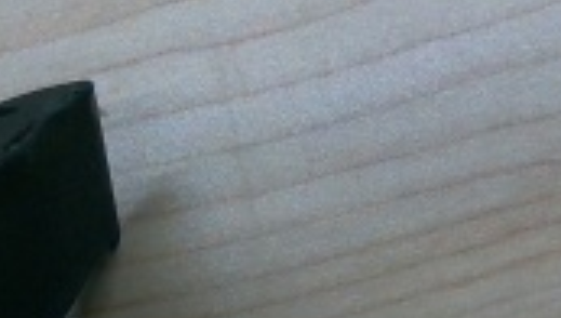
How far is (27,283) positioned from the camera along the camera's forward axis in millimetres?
74

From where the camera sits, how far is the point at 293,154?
10.3 centimetres

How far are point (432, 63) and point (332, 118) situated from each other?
0.057 feet

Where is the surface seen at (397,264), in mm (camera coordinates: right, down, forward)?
(16, 14, 95)

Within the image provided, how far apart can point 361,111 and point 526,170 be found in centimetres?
2.5

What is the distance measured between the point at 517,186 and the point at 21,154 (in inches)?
2.45

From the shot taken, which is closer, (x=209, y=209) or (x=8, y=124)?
(x=8, y=124)

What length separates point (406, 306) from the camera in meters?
0.093

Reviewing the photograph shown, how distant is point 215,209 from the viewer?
102 millimetres

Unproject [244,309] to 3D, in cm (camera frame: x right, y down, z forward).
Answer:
(-0.4, 2.0, 9.7)

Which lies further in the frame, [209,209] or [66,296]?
[209,209]

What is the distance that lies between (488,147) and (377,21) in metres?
0.026

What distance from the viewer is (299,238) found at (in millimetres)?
98

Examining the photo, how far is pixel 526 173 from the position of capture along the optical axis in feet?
0.316

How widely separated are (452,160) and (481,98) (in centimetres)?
1.1

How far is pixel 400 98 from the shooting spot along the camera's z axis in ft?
0.337

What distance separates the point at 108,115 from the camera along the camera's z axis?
4.30 inches

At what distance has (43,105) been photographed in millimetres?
81

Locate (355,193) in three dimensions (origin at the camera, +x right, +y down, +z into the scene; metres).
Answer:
(0.011, 0.005, 0.099)

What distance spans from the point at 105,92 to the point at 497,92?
5.8 cm
